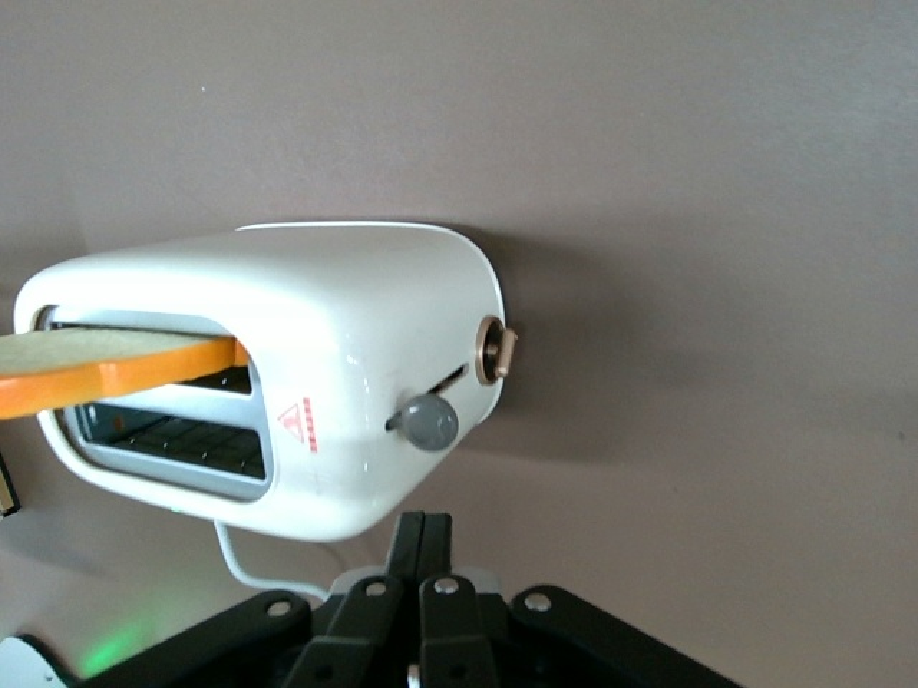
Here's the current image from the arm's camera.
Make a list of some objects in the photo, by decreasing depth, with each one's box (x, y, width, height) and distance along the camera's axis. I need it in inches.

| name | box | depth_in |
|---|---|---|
| white toaster | [14, 222, 500, 320] | 8.6 |
| toy bread slice | [0, 327, 245, 92] | 7.5 |

